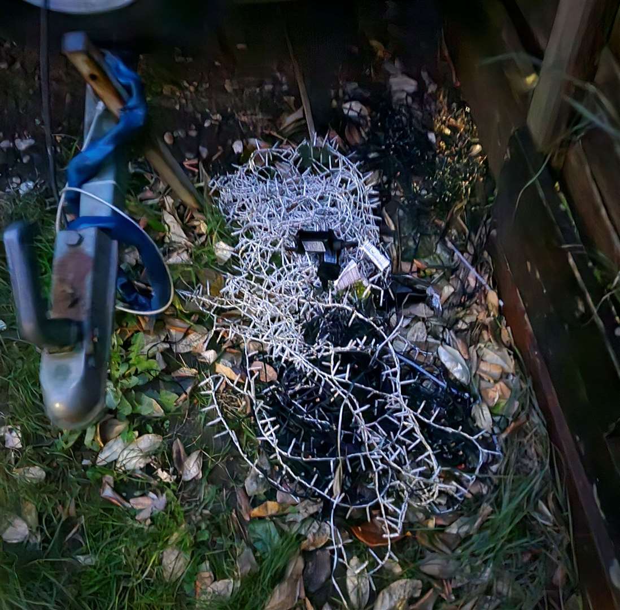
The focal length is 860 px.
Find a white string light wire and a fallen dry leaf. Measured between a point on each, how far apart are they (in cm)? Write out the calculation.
White string light wire: at (280, 325), depth ≈ 138.5 cm
Fallen dry leaf: at (374, 534), depth ≈ 126.4 cm
Gap across the image ≈ 33.5 cm
Depth gap = 138.5 − 126.4 = 12.1 cm
Total distance = √(gap across the image² + depth gap²) = √(33.5² + 12.1²) = 35.6 cm
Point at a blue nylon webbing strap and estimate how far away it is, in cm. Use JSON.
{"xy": [117, 220], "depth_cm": 117.2}
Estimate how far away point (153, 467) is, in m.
1.316
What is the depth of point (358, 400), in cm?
132.7
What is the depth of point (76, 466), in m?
1.312
